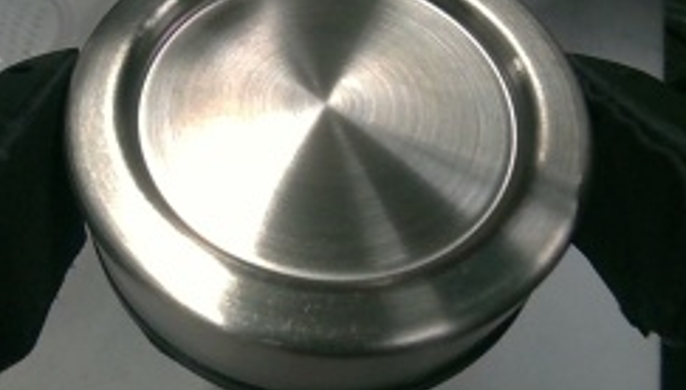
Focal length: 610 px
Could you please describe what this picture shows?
A round, silver-coloured metal object with a raised rim sits between two dark gripper fingers, above a pale grey surface.
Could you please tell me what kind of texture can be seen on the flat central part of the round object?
It has a brushed finish of fine concentric circles.
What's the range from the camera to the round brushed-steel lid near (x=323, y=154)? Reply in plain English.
From the viewpoint of this photo, the round brushed-steel lid near (x=323, y=154) is 8.4cm away.
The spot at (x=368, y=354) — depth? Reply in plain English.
Seen from the camera, the spot at (x=368, y=354) lies at a depth of 7.2cm.
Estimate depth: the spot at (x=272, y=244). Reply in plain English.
The spot at (x=272, y=244) sits 7.7cm from the camera.
